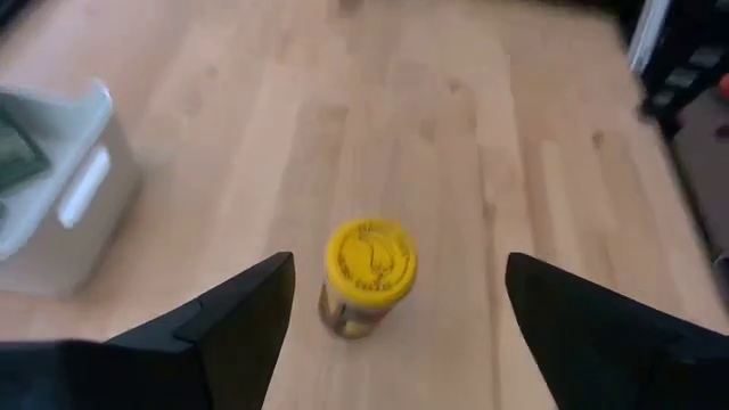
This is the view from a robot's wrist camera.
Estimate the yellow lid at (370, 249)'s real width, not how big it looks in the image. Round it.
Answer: Roughly 2 in.
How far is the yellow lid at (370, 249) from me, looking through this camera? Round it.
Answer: Roughly 8 in.
